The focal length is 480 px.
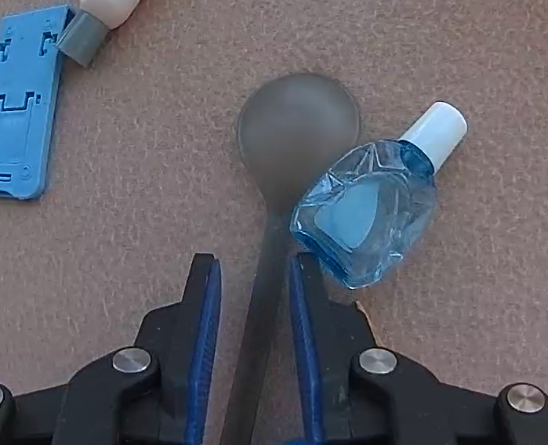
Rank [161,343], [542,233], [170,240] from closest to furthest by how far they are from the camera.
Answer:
1. [161,343]
2. [542,233]
3. [170,240]

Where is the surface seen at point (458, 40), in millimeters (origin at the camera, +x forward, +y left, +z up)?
(139, -59, 56)

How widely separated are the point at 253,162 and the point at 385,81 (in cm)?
4.8

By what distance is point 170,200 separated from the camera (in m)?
0.150

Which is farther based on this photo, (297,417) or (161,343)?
(297,417)

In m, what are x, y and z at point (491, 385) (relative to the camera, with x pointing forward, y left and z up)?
(0.123, -0.061, -0.048)

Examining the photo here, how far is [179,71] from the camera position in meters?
0.156

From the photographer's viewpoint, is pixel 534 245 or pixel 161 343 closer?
pixel 161 343

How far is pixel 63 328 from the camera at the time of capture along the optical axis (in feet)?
0.495

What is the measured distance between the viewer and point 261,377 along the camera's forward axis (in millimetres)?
137

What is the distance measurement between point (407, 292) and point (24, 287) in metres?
0.127

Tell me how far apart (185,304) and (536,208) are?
0.329 feet

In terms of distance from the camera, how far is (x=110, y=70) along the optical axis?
0.531 feet

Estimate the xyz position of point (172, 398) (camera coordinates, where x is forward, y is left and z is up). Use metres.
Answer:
(0.078, 0.017, -0.030)

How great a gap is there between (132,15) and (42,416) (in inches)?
5.68

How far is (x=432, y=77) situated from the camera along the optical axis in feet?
0.455

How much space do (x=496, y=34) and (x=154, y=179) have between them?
4.75 inches

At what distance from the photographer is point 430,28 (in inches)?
5.54

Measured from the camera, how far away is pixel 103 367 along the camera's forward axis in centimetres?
8.0

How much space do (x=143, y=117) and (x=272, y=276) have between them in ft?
0.224

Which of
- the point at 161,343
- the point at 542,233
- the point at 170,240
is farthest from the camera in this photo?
the point at 170,240

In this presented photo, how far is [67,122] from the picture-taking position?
0.162 m

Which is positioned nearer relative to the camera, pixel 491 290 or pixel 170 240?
pixel 491 290
